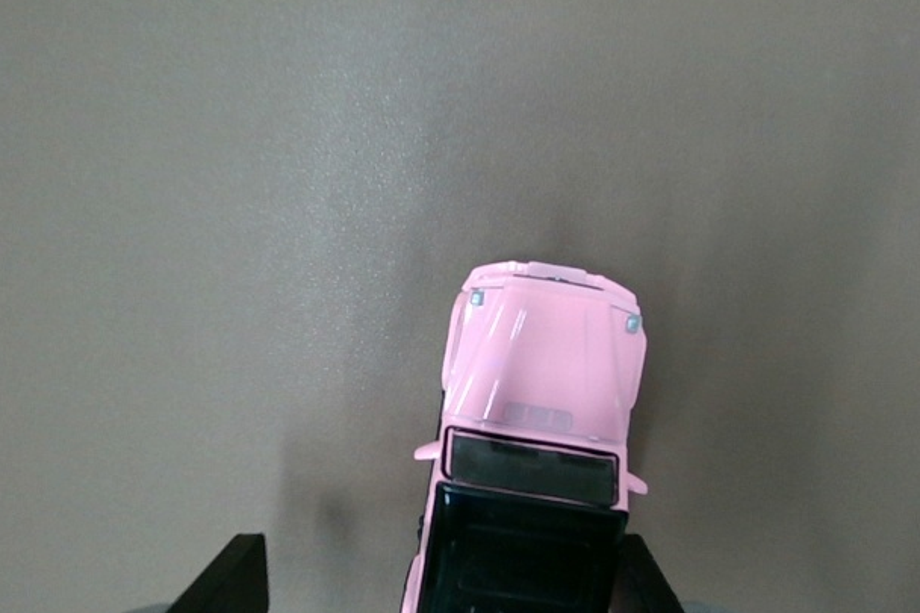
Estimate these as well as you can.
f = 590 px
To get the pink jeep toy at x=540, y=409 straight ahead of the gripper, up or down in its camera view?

up

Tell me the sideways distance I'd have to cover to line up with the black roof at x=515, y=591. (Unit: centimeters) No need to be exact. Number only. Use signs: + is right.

2

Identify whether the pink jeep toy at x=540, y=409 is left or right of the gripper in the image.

right

